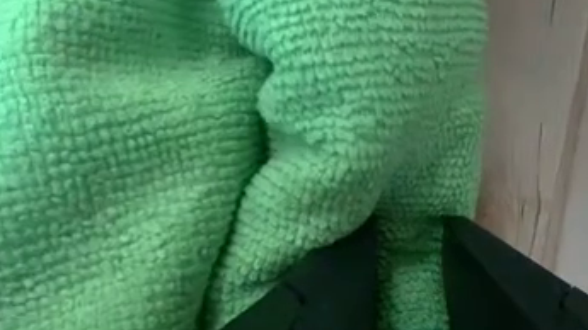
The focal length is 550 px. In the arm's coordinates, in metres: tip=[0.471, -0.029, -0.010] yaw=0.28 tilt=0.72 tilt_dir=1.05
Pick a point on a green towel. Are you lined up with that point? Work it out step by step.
Green towel: pixel (150, 26)
Spot straight below the gripper: (416, 243)
Gap right in the image ≈ -0.051 m
Gap up in the image ≈ 0.037 m
Image right, in the arm's axes = (cos(yaw), sin(yaw)) = (cos(0.28), sin(0.28)) = (0.961, 0.276)
Image up, in the arm's axes = (-sin(yaw), cos(yaw)) = (-0.276, 0.961)
Move = gap right × image right + gap up × image up = -0.051 × (0.961, 0.276) + 0.037 × (-0.276, 0.961) = (-0.059, 0.021) m
Goal = tip + move = (0.471, -0.029) + (-0.059, 0.021) = (0.412, -0.008) m
Distance to move = √((-0.059)² + 0.021²) = 0.063 m
Lined up (within 0.02 m)? 0.063 ≥ 0.02, so no
